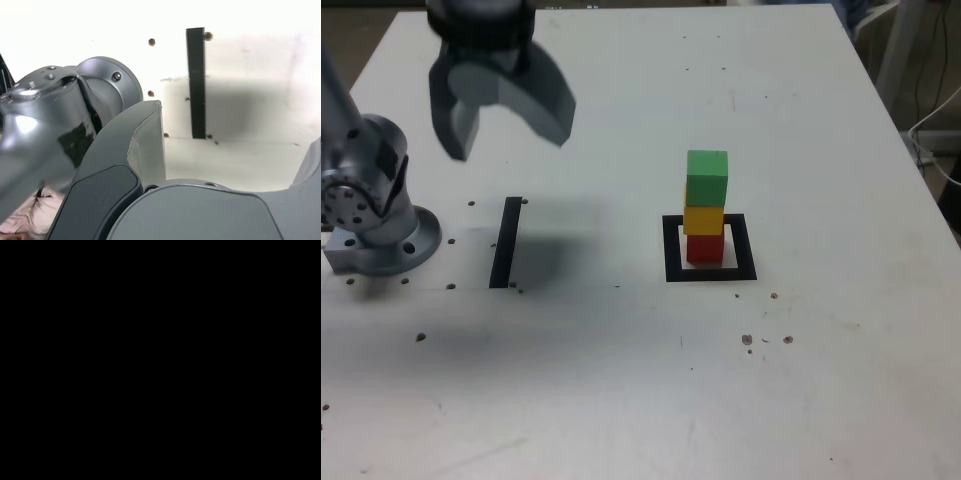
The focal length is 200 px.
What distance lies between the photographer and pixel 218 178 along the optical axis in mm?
319

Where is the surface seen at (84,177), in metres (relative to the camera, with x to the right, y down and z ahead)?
(-0.027, 0.021, 0.072)

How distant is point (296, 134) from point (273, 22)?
0.143 meters

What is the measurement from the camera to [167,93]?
260 mm

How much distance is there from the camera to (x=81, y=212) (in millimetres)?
61

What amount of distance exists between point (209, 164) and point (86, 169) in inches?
10.27

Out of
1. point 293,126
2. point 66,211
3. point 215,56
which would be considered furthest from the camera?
point 293,126

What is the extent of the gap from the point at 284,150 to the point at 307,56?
126 millimetres

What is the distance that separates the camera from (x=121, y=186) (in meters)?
0.067

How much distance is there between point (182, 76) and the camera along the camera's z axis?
24.3 cm

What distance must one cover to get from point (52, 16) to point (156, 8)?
0.134 metres

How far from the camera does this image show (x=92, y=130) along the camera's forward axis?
0.668ft

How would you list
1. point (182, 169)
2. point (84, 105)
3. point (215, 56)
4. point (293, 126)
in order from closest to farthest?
1. point (84, 105)
2. point (215, 56)
3. point (293, 126)
4. point (182, 169)

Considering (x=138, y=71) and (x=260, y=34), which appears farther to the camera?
(x=138, y=71)

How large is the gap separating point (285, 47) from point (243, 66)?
1.70 inches

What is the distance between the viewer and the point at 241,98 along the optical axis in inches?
9.45

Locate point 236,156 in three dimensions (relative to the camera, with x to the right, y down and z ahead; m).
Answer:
(0.114, 0.054, 0.288)

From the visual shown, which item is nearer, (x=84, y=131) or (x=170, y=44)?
(x=84, y=131)

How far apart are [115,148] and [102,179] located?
0.015 metres

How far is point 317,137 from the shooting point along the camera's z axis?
0.243 meters

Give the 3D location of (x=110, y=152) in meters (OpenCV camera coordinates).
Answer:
(-0.020, 0.013, 0.081)

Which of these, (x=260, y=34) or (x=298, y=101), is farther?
(x=298, y=101)

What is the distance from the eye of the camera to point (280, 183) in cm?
29.6
